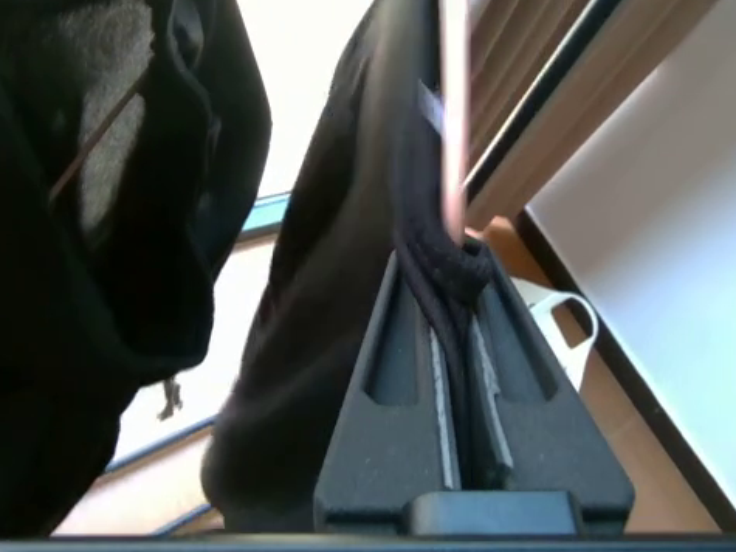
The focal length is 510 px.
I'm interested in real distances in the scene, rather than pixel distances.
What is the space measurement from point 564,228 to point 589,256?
0.127m

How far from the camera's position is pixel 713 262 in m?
1.266

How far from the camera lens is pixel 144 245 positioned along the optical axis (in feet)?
1.087

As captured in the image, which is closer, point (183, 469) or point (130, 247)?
point (130, 247)

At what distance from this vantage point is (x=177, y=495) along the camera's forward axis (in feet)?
3.637

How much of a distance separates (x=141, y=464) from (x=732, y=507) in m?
1.564

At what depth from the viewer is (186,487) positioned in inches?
44.02

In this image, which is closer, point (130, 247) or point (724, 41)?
point (130, 247)

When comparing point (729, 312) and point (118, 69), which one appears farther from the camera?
point (729, 312)

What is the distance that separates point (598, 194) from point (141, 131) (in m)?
1.472

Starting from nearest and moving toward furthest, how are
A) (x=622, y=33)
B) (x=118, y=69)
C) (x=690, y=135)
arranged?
(x=118, y=69) → (x=622, y=33) → (x=690, y=135)

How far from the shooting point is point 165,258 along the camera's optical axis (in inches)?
12.96

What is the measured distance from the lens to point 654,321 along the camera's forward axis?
4.754 feet

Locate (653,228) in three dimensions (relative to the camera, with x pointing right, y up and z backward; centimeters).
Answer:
(82.5, 13.7, -138.8)

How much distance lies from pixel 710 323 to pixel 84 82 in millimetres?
1513

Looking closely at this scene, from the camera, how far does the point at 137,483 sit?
1.100 metres

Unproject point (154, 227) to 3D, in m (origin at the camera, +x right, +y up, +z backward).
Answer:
(-0.136, 0.031, -0.330)

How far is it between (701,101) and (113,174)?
139.2 centimetres

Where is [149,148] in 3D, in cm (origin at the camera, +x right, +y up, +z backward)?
(-13.4, 7.9, -31.8)

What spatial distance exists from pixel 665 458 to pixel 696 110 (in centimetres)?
102.3

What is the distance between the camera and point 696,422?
4.585ft

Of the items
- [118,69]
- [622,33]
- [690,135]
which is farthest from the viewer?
[690,135]

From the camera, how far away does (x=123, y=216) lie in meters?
0.331
